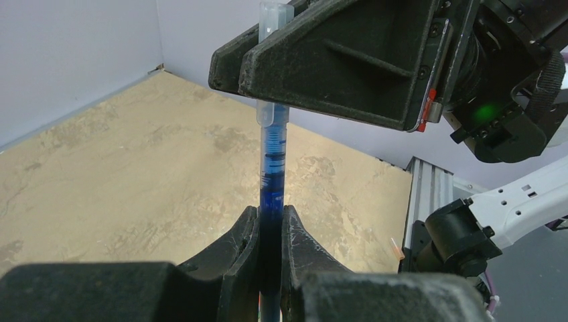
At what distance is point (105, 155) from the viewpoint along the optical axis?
538 mm

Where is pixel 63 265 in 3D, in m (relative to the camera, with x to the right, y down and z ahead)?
(-0.026, 0.012, 0.033)

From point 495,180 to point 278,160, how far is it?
71.3 cm

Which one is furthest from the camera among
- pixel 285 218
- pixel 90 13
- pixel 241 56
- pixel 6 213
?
pixel 90 13

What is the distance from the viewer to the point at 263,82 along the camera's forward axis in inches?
3.55

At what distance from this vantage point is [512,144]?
0.21 m

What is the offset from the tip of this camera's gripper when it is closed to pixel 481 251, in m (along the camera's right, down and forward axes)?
(0.257, 0.089, 0.219)

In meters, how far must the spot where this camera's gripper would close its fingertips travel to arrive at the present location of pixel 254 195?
0.39

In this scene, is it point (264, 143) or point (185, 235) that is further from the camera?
point (185, 235)

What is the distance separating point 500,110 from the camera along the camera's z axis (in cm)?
20.4

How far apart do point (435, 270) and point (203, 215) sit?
372mm

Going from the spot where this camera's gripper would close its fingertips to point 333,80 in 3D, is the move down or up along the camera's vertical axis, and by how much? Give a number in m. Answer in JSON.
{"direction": "up", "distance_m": 0.056}

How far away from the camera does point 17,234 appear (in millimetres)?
405

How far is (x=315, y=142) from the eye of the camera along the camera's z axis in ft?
2.25

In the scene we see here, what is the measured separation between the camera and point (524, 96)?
0.21 metres

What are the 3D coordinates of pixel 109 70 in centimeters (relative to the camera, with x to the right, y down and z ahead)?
(-42.3, -22.2, 67.7)

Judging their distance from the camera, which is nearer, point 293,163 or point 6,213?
point 6,213

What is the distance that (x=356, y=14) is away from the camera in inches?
4.39

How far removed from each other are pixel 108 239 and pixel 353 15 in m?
0.46

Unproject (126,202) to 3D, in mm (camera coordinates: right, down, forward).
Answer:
(-267, 63, 475)

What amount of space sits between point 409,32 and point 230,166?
0.49 m

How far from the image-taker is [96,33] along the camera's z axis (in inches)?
24.02

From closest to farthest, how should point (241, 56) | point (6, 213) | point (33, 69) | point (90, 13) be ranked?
point (241, 56)
point (6, 213)
point (33, 69)
point (90, 13)

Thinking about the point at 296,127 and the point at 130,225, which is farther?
the point at 296,127

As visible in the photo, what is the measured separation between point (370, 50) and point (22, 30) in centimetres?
63.9

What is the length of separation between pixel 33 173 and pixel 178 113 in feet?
0.94

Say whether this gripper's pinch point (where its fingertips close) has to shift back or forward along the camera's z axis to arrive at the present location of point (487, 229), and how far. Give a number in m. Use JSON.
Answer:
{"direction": "forward", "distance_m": 0.212}
